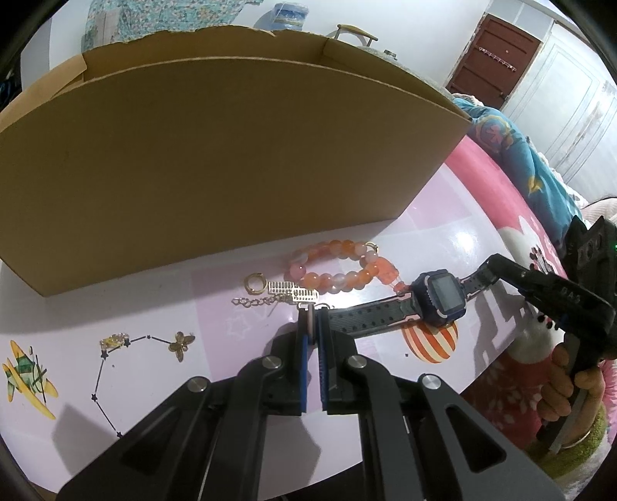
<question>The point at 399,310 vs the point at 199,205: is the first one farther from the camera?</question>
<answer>yes</answer>
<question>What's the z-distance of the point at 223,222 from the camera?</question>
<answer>115 mm</answer>
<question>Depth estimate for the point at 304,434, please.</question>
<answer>98 mm</answer>
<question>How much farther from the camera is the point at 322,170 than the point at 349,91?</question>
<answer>38 mm</answer>
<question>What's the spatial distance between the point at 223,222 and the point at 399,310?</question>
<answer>120 mm</answer>
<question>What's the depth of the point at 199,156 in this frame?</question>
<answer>73 mm</answer>
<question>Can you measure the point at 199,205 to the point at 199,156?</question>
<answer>28 mm</answer>
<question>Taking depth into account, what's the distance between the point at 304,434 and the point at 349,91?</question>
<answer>157 mm</answer>
